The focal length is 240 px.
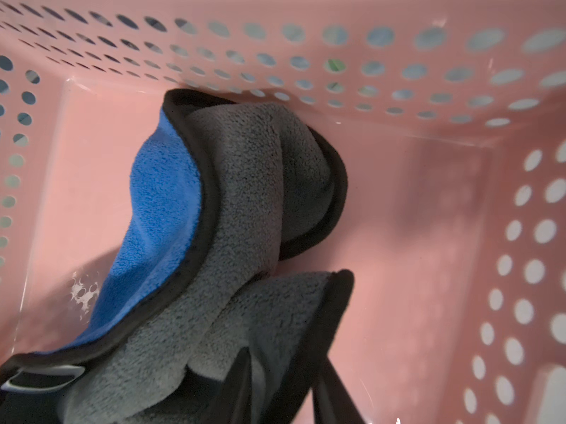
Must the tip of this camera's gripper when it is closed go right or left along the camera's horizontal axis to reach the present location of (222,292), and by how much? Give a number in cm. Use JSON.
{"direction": "left", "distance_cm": 2.2}

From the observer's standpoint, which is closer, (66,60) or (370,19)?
(370,19)

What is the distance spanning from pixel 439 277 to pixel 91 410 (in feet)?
0.60

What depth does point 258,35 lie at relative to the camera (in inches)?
3.77

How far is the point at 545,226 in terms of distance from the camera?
0.10 meters

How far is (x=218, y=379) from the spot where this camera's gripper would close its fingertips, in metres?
0.03

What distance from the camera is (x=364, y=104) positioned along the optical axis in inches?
4.93

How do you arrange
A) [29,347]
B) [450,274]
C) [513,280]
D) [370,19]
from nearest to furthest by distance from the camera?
1. [370,19]
2. [513,280]
3. [450,274]
4. [29,347]

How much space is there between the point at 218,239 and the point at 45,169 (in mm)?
195

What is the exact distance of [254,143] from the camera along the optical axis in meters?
0.11

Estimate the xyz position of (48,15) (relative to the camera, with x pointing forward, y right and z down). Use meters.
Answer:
(0.116, -0.116, -0.090)

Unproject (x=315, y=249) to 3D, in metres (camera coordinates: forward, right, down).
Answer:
(0.149, 0.020, 0.022)

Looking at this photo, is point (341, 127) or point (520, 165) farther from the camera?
point (341, 127)

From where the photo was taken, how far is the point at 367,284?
0.466 ft

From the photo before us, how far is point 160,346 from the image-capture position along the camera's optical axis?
97 millimetres

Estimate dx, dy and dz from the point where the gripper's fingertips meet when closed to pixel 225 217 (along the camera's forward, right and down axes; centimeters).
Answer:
(0.9, -2.2, -5.1)

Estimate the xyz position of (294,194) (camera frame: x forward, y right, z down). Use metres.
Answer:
(0.129, 0.006, -0.009)

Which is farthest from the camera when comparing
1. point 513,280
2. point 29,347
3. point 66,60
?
point 29,347

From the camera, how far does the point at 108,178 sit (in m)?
0.18

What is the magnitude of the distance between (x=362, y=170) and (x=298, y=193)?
0.04 metres

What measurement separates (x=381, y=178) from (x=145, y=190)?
13.5cm

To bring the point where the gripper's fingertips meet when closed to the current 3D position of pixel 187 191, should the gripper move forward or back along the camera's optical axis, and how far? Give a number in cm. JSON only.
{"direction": "forward", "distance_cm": 1.9}

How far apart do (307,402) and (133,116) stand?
0.730 feet

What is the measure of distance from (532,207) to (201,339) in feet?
0.49

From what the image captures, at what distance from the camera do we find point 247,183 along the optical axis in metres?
0.11

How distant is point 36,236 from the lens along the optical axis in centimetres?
19.3

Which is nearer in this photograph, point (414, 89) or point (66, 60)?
point (414, 89)
